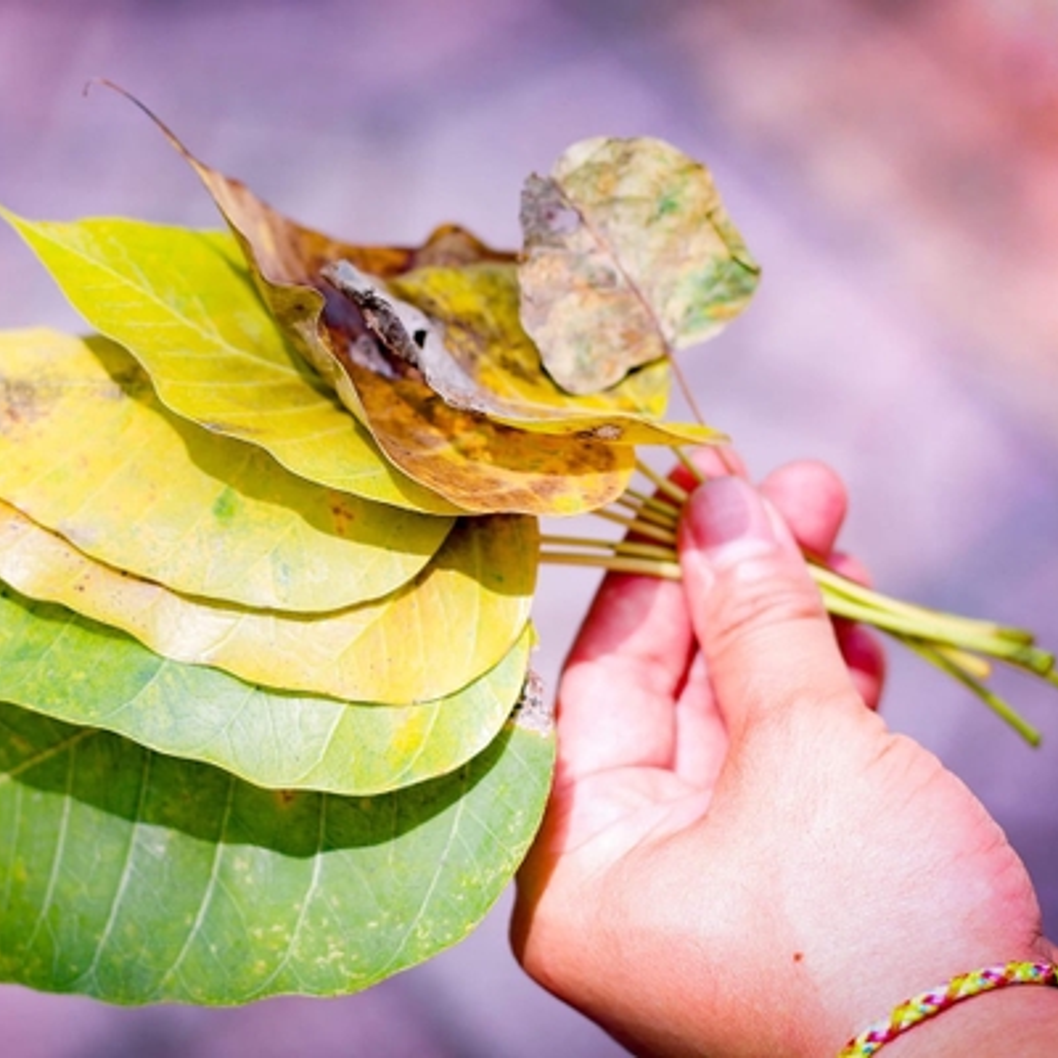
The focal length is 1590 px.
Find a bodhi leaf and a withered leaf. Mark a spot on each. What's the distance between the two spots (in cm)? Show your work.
Bodhi leaf: at (207, 630), depth ≈ 34.2 cm
Withered leaf: at (400, 390), depth ≈ 36.5 cm
Difference across the image ≈ 6.8 cm
Depth difference = 36.5 - 34.2 = 2.3 cm
Straight-line distance = √(difference across the image² + depth difference²) = √(6.8² + 2.3²) = 7.2 cm
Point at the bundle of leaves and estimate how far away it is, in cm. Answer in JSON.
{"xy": [255, 588], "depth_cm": 34.0}
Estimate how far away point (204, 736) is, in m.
0.34
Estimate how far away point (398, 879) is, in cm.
35.6
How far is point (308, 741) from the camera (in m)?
0.34
